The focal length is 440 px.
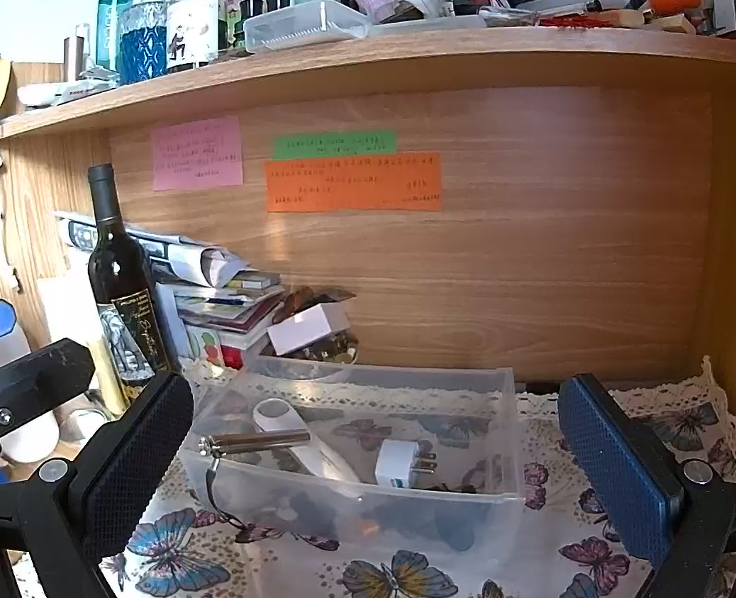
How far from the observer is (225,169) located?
1.644ft

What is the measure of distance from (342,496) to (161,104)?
1.107ft

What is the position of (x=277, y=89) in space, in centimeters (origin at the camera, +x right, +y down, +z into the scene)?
(-7.4, -16.8, 32.0)

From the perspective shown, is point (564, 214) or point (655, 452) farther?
point (564, 214)

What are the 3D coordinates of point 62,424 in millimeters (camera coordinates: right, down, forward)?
(-376, 165, 429)

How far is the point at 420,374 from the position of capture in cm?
39.6

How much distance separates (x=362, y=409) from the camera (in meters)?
0.458

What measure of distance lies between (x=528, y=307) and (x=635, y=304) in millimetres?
130

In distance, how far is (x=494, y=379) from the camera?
0.382m

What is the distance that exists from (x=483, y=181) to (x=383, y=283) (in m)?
0.162

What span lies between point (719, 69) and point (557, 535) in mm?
352

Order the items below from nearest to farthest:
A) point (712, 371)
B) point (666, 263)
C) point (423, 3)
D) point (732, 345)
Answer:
point (423, 3) → point (732, 345) → point (712, 371) → point (666, 263)

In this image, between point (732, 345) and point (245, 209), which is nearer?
point (732, 345)

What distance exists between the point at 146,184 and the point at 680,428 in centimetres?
70.9

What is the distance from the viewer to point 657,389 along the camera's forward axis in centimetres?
38.8

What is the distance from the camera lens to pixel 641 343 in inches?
17.57

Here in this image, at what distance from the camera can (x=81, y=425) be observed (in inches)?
17.17

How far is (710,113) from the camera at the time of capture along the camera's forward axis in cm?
32.9

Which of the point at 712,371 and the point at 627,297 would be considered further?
the point at 627,297

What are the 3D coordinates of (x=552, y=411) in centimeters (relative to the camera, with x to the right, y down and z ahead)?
(19.0, 12.1, 41.8)

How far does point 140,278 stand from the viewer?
388 millimetres

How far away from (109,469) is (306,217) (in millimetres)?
447

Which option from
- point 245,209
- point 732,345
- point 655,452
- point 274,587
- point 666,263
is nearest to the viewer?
point 655,452
